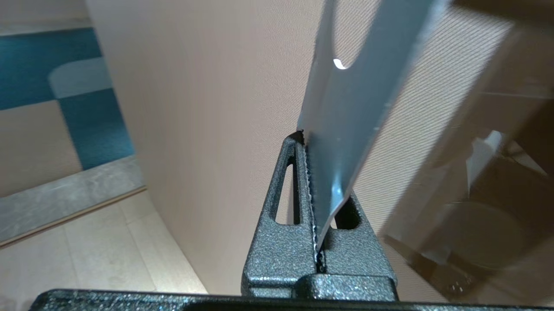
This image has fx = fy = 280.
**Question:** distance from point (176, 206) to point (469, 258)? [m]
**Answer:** 0.713 m

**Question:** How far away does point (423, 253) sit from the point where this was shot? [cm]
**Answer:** 14.8 cm

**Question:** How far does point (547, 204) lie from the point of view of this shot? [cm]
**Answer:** 9.7 cm

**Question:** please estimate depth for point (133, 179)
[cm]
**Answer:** 116.7 cm

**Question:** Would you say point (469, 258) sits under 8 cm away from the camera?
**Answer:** no

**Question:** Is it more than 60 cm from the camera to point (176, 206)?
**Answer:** yes

